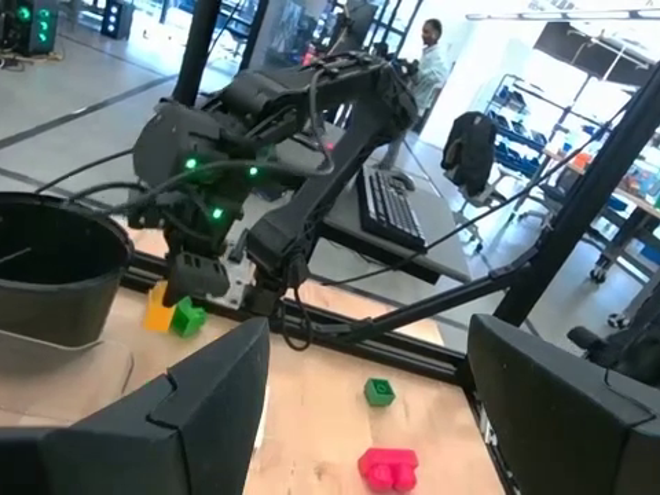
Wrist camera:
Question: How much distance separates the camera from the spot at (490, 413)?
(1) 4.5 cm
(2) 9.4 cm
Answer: (2)

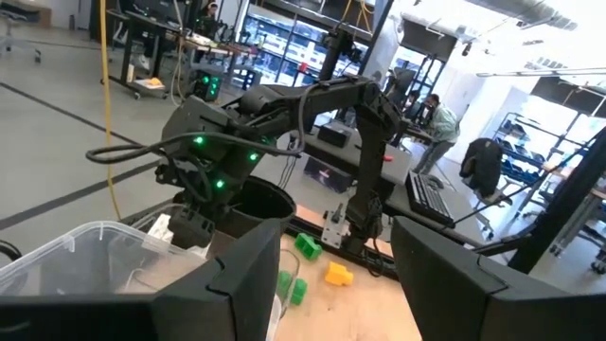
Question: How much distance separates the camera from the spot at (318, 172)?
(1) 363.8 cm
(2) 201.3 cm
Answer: (1)

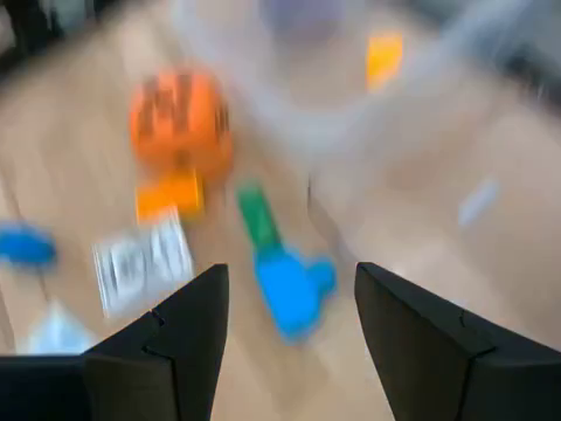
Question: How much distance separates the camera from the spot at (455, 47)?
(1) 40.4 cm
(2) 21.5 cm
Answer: (1)

